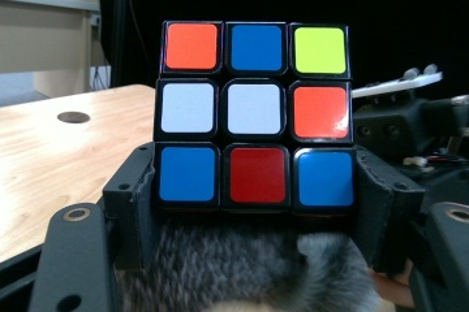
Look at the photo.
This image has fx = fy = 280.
Camera-to-colour cube at 254,126 range? Answer in a sentence.
Looking through the camera, the colour cube at 254,126 is about 8.6 cm away.
Does the width of the colour cube at 254,126 exceed 13 cm? Write 1 for yes and 0 for no.
0
